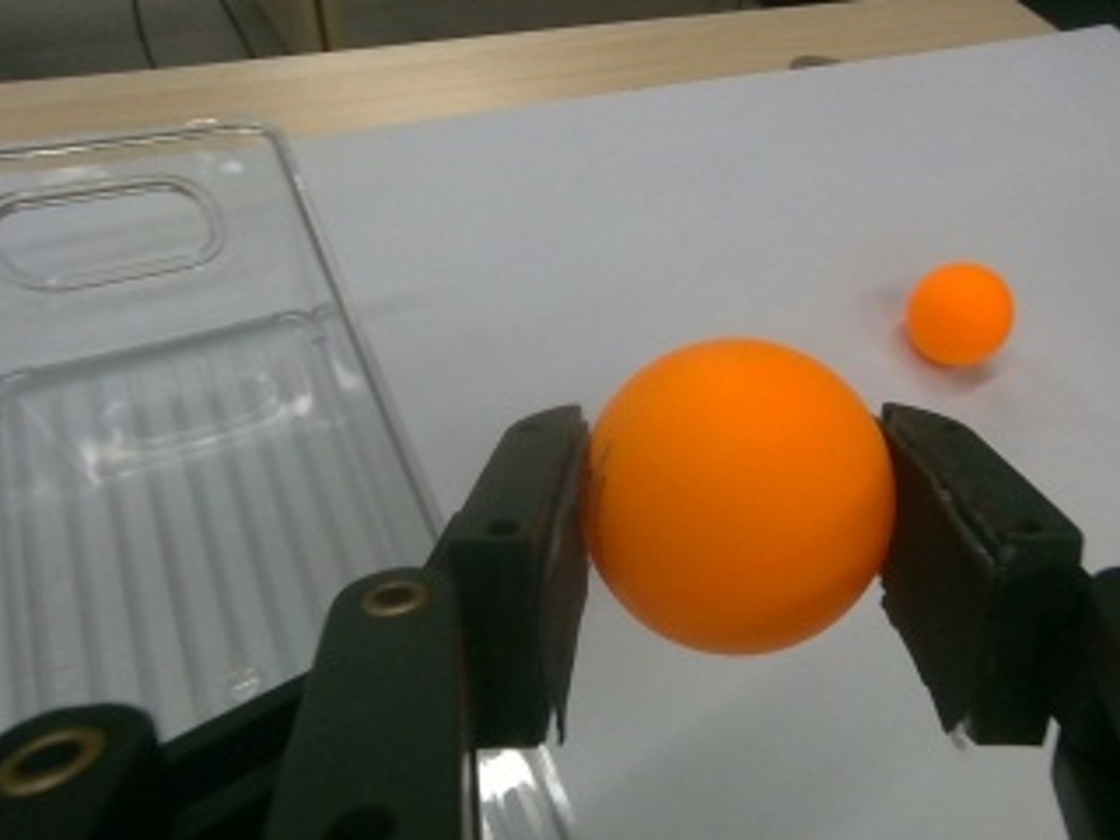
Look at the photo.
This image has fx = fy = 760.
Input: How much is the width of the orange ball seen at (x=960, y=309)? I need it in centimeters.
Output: 3.8
